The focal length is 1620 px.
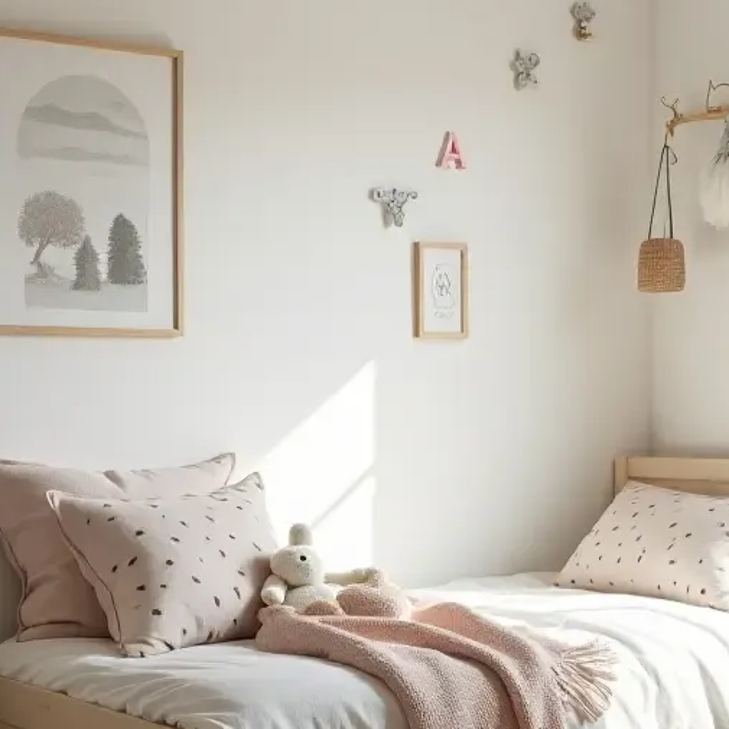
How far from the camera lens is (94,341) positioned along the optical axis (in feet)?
11.7

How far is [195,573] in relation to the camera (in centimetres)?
321

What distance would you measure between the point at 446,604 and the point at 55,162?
1.26 m

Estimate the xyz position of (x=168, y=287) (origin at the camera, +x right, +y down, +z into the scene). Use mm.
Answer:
(-438, -171, 3644)

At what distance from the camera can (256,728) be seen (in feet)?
8.39

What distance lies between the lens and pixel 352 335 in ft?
12.9

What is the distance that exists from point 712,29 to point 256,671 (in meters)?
2.35

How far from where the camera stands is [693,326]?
4.33m

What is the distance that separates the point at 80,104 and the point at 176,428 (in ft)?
2.43

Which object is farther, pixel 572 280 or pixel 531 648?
pixel 572 280

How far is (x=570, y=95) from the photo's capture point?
14.2ft

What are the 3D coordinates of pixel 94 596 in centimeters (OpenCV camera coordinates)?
(-55, 47, 331)

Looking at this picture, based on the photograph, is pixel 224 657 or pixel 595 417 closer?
pixel 224 657

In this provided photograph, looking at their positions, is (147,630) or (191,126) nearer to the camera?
(147,630)

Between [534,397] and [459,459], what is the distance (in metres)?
0.29

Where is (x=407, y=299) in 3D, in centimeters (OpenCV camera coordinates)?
(11, -16, 403)

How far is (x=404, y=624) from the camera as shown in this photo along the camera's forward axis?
120 inches

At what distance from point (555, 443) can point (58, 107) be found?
62.9 inches

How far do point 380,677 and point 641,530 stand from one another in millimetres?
1267

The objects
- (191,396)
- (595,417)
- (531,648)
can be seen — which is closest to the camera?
(531,648)

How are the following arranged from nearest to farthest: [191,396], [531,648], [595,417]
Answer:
[531,648], [191,396], [595,417]

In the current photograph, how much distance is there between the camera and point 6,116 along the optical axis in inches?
135

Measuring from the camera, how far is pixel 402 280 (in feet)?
13.2
